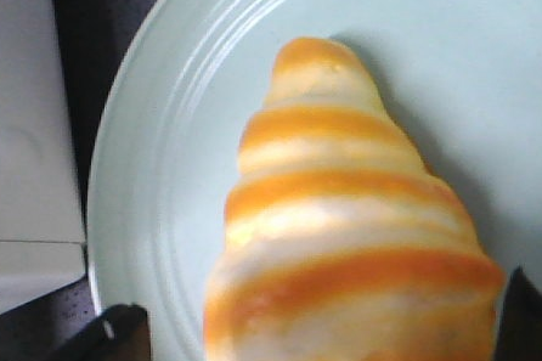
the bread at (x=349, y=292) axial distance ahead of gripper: 0.6 in
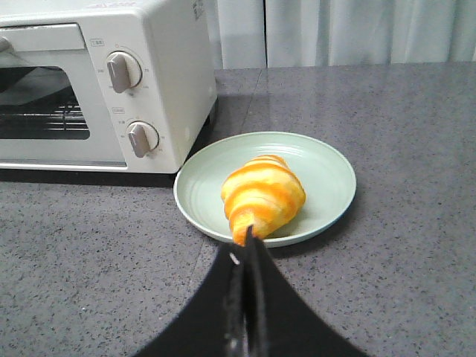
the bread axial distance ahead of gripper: 7.9 in
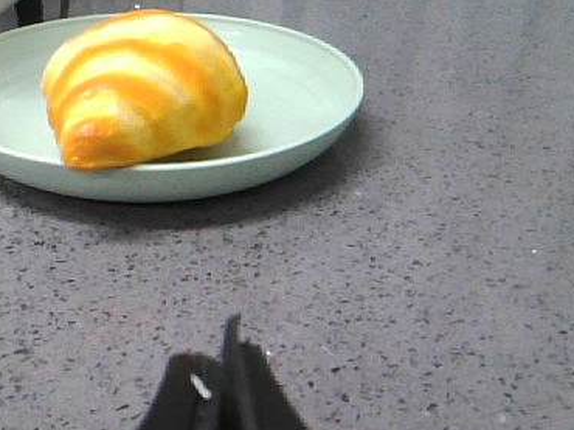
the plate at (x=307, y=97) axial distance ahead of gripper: 10.8 in
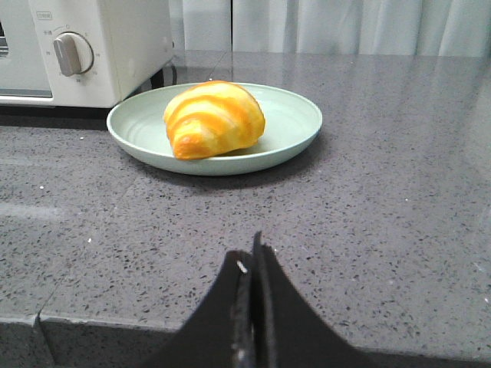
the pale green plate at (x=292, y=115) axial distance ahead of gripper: 11.4 in
